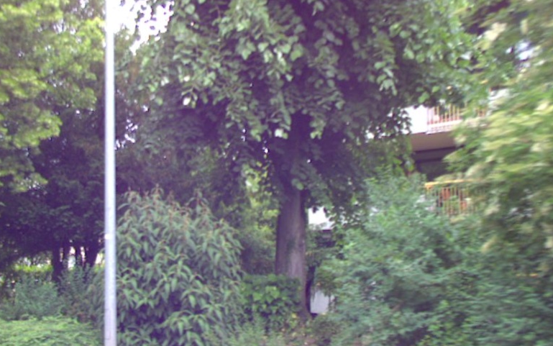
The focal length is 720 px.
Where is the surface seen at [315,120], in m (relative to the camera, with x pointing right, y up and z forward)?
(0.63, 0.89, 13.15)

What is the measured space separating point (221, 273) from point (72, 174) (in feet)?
25.2

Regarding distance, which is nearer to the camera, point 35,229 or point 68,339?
point 68,339

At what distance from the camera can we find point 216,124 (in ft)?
50.5

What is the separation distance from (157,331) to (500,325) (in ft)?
17.1

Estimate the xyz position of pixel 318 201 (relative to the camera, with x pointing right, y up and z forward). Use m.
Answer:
(0.82, -0.58, 15.17)

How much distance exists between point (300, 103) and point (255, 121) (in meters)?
1.26

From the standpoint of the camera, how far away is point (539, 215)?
273 inches

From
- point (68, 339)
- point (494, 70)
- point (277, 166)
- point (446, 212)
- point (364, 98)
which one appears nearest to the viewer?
point (494, 70)

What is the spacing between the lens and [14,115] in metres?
11.7

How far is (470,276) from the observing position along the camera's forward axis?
7953mm

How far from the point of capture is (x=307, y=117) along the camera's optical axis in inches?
569

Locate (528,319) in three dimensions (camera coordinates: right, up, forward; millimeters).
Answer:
(2077, -1204, 6312)

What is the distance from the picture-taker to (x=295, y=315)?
1433cm

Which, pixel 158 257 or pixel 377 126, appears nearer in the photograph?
pixel 158 257

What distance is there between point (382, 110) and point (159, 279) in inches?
249

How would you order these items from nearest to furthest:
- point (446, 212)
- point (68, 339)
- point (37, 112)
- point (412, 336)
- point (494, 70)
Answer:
point (494, 70) < point (412, 336) < point (446, 212) < point (68, 339) < point (37, 112)

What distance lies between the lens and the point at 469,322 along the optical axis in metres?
8.68

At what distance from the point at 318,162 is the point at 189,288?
5.39m

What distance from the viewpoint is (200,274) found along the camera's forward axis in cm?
1073

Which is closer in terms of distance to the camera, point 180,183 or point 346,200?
point 346,200

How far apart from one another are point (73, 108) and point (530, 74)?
11.1 meters

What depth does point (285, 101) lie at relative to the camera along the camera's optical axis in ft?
42.2
